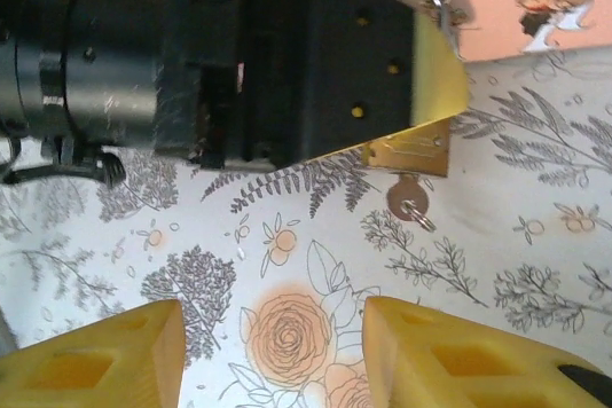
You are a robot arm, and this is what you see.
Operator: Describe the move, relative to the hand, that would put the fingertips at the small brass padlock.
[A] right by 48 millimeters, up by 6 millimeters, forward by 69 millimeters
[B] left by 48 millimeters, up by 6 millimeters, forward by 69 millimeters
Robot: [A] right by 48 millimeters, up by 6 millimeters, forward by 69 millimeters
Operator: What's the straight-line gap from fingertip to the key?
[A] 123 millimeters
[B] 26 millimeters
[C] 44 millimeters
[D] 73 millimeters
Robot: [A] 123 millimeters
